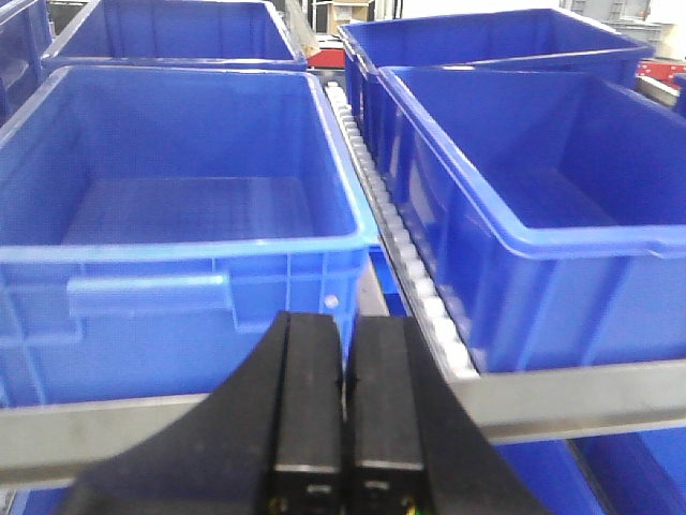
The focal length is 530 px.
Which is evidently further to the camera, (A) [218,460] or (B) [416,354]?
(B) [416,354]

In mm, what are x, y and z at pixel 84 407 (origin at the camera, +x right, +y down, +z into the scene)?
(-191, 134, 415)

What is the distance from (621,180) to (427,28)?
490 millimetres

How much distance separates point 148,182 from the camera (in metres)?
0.73

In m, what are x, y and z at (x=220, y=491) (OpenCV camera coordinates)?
(-0.013, 0.031, 0.063)

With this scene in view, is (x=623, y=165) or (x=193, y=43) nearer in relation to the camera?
(x=623, y=165)

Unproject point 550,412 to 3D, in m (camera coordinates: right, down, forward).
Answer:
(0.208, 0.168, 0.503)

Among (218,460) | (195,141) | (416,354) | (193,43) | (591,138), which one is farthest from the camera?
(193,43)

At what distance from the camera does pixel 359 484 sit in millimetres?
77

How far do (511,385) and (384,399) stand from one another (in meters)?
0.42

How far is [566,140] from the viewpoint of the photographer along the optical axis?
2.751ft

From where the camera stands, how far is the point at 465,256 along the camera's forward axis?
1.643 ft

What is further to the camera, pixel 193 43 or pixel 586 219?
pixel 193 43

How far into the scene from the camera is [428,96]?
0.78 m

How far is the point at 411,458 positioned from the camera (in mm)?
78

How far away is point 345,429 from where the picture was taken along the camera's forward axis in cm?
8.5

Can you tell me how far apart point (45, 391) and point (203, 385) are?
0.384 feet

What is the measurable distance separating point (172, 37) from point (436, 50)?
1.784ft

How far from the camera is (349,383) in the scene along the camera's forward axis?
101 millimetres

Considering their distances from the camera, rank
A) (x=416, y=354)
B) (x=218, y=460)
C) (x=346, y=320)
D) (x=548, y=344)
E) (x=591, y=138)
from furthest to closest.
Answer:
(x=591, y=138), (x=548, y=344), (x=346, y=320), (x=416, y=354), (x=218, y=460)

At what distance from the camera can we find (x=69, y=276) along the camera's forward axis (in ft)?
1.14

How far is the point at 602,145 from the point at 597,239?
0.44m

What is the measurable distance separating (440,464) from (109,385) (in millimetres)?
397
